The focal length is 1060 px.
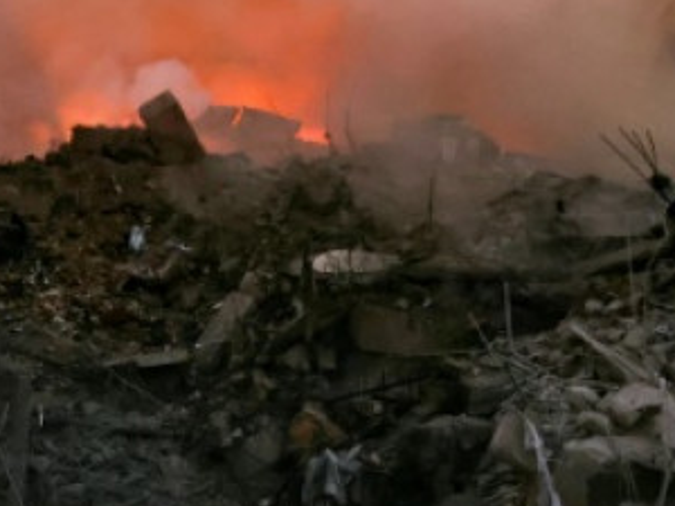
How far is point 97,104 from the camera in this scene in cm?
2031

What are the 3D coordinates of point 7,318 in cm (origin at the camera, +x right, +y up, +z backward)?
(-309, -64, -970)

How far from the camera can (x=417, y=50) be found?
57.6 ft

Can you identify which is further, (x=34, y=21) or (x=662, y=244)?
(x=34, y=21)

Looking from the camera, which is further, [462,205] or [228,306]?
[462,205]

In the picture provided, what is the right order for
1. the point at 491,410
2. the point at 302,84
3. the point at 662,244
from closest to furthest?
the point at 491,410
the point at 662,244
the point at 302,84

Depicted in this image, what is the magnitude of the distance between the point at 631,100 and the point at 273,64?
22.2ft

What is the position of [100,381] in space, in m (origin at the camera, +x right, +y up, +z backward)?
(-1.93, -1.06, -8.55)

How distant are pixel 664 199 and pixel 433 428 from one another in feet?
13.0

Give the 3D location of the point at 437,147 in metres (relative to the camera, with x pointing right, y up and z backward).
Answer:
(1.13, 1.30, -13.41)

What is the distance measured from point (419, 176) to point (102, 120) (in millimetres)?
9382

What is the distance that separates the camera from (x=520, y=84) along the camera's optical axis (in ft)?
54.2

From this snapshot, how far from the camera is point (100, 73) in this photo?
2035 centimetres

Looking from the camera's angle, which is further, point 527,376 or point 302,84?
point 302,84

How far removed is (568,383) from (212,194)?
770 centimetres

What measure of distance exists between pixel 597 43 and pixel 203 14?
743 cm

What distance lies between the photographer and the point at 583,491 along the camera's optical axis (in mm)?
4125

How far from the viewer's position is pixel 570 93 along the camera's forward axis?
16.0m

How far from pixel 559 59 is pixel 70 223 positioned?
25.2ft

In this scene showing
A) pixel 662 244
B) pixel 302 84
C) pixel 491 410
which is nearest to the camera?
pixel 491 410

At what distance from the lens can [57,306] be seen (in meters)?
10.2

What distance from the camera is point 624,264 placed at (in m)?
8.53

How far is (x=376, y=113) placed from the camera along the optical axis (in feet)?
58.8
